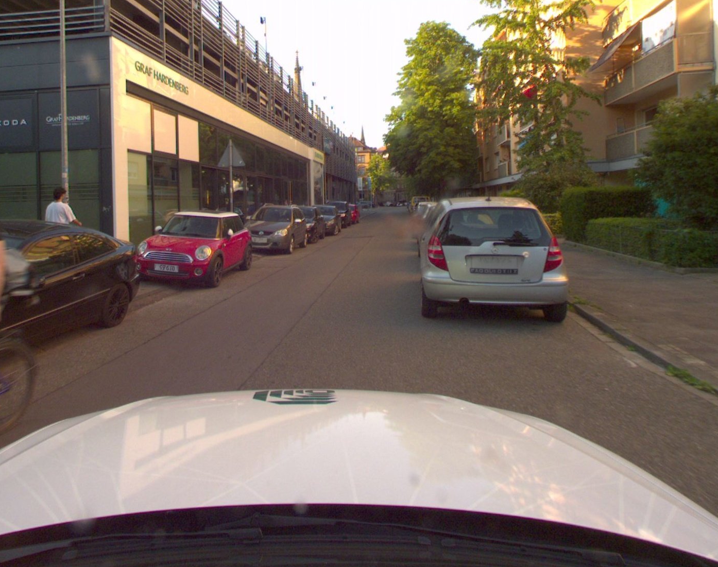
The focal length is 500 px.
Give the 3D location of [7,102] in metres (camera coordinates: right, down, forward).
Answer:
(-9.13, -4.52, 11.23)

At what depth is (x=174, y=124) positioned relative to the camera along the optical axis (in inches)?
586

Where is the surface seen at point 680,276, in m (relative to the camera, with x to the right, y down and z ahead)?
(5.53, -0.22, 9.81)

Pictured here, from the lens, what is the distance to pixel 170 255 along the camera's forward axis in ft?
30.0

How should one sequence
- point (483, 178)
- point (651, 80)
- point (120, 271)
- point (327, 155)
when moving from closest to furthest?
point (120, 271), point (651, 80), point (327, 155), point (483, 178)

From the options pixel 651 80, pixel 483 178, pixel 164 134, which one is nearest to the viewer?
pixel 164 134

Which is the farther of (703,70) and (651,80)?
(651,80)

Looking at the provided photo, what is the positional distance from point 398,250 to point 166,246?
28.5 ft

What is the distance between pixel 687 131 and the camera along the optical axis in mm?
10172

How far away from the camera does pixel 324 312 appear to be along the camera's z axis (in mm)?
7223

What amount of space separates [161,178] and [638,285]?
41686 millimetres

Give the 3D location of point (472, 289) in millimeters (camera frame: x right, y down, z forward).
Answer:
(1321, 33, 6506)

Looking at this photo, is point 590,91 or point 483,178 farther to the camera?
point 483,178

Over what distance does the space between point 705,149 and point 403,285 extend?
6.06m

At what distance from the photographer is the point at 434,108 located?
40.4 metres

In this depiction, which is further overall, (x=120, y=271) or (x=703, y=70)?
(x=703, y=70)

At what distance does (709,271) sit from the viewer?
10065 millimetres

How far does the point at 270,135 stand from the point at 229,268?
17172 millimetres

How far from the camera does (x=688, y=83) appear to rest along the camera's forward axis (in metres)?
18.5

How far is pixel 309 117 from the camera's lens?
3913cm

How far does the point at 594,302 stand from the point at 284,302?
4.47 metres

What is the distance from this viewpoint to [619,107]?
24593mm

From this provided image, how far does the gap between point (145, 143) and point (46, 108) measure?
2.69m
